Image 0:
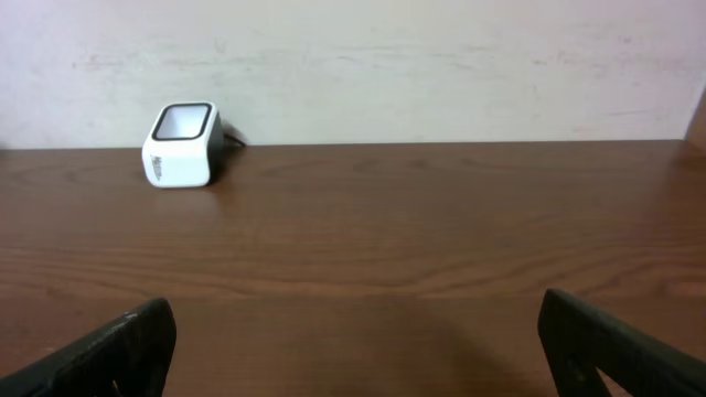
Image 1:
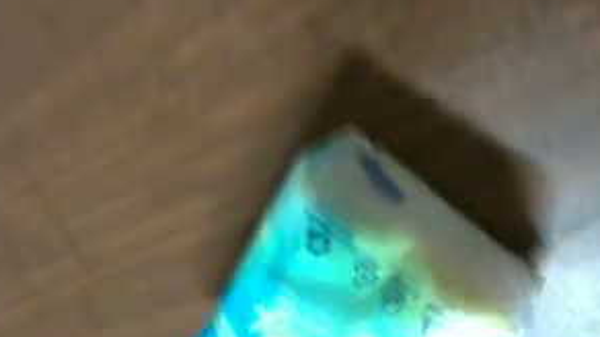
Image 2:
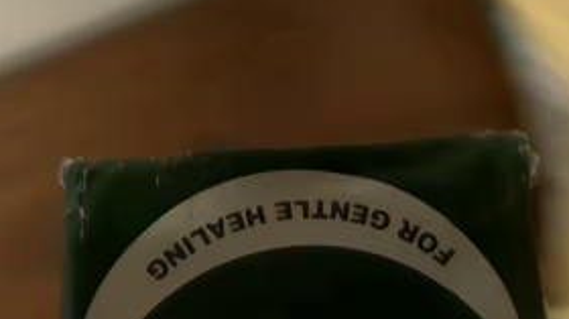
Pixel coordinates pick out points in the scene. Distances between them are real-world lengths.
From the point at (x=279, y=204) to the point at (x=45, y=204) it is 21.0 cm.
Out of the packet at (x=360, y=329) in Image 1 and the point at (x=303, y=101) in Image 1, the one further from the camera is the point at (x=303, y=101) in Image 1.
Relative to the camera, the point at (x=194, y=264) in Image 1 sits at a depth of 17.5 cm.
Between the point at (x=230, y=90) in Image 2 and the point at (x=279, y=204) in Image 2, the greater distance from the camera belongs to the point at (x=230, y=90) in Image 2.
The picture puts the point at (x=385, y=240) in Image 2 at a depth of 7.8 cm.
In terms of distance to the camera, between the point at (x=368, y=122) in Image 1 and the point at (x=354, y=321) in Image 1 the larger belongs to the point at (x=368, y=122) in Image 1.
